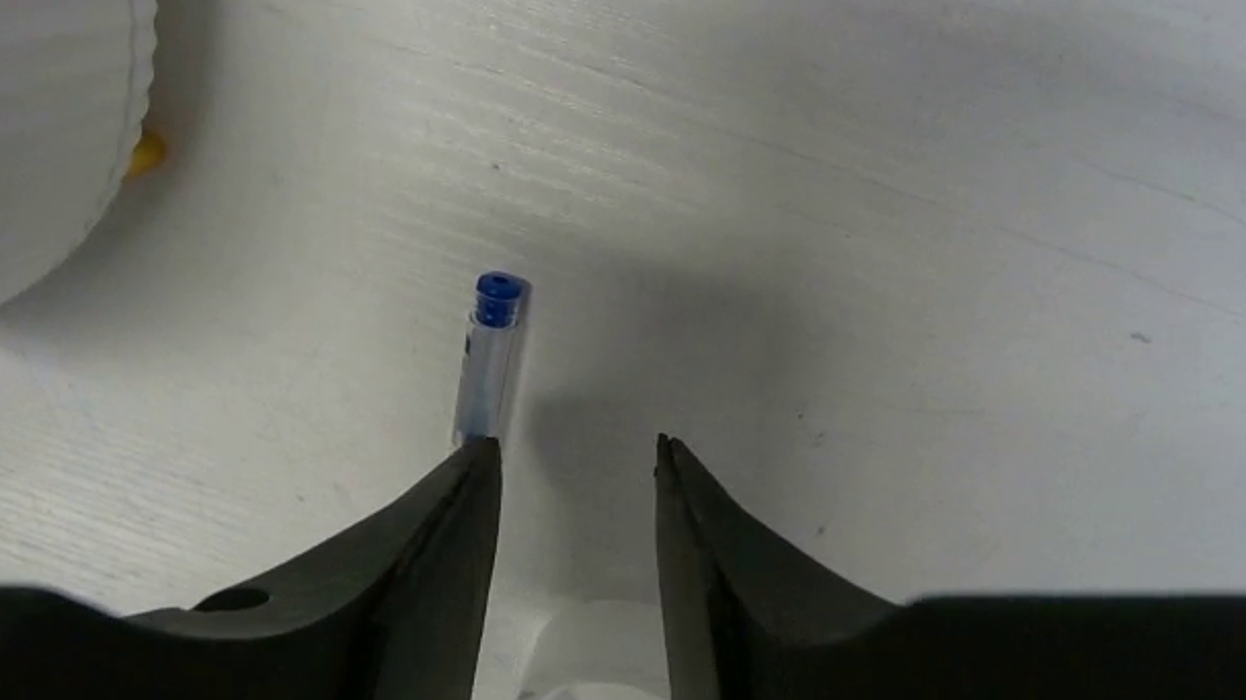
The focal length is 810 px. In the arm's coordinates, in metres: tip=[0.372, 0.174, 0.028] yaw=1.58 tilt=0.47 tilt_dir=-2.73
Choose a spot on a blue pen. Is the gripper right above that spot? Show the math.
Blue pen: pixel (497, 306)
Where the gripper would land: (596, 413)
Error right in the image ≈ -0.018 m
Error up in the image ≈ 0.023 m
Image right, in the arm's axes = (cos(yaw), sin(yaw)) = (cos(1.58), sin(1.58)) = (-0.009, 1.000)
Image up, in the arm's axes = (-sin(yaw), cos(yaw)) = (-1.000, -0.009)
Move = error right × image right + error up × image up = -0.018 × (-0.009, 1.000) + 0.023 × (-1.000, -0.009) = (-0.023, -0.018) m
Target = tip + move = (0.372, 0.174) + (-0.023, -0.018) = (0.349, 0.156) m
Length of the move = √((-0.023)² + (-0.018)²) = 0.029 m
Lined up (within 0.02 m)? 0.029 ≥ 0.02, so no
